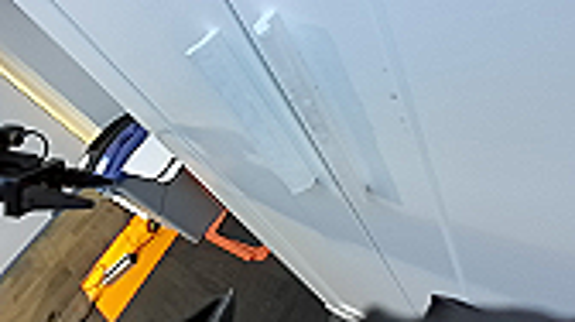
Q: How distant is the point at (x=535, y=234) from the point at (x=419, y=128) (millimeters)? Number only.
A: 133
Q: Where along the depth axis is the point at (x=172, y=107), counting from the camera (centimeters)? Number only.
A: 42.3
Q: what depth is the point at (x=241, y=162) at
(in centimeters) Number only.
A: 45.2
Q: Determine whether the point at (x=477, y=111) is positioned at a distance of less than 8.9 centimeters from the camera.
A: no
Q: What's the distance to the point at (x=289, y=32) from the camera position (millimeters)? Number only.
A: 217
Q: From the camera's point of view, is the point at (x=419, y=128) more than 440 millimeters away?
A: no
